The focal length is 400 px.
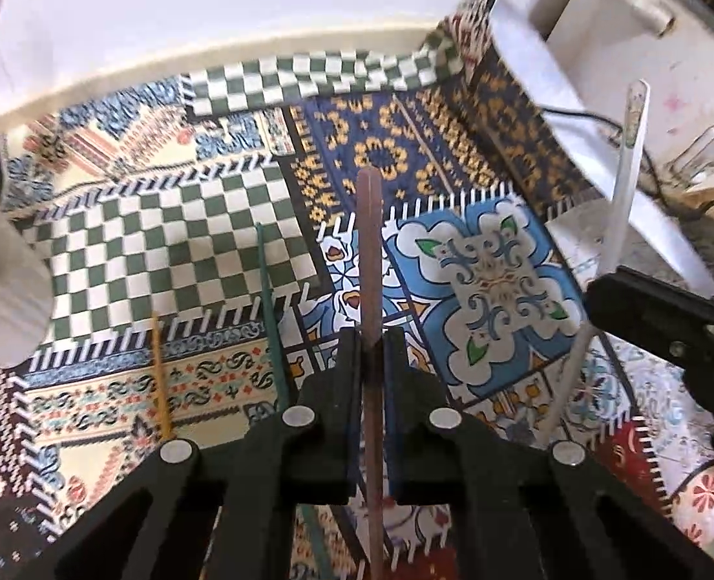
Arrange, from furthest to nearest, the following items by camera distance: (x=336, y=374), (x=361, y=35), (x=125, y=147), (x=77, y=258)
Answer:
(x=361, y=35) → (x=125, y=147) → (x=77, y=258) → (x=336, y=374)

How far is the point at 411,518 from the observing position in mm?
194

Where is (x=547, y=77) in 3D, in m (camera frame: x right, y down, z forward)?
(0.169, -0.184, 0.286)

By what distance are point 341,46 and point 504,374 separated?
29.6 centimetres

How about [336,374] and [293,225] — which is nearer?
[336,374]

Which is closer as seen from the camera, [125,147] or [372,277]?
[372,277]

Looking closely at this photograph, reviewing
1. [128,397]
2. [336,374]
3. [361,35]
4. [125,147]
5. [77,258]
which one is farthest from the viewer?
[361,35]

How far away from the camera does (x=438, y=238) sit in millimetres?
265

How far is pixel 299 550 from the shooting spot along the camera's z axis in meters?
0.178

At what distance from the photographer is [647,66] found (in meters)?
0.220

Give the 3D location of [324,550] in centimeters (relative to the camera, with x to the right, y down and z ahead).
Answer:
(-1.9, 14.1, 18.0)

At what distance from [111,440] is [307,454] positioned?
0.172 meters

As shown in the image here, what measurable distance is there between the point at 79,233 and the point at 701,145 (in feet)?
1.653

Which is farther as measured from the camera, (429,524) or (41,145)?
(41,145)

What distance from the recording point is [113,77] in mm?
233

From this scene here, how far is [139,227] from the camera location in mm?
229

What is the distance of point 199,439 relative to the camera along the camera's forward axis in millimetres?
193

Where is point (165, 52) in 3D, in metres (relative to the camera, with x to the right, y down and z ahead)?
(-0.154, -0.180, 0.244)

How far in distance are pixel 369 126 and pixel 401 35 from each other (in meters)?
0.108

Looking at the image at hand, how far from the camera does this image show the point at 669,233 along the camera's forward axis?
0.251m

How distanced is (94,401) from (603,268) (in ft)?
0.836

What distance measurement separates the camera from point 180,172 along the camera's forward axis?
25.2cm

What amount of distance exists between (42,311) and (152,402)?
89 mm
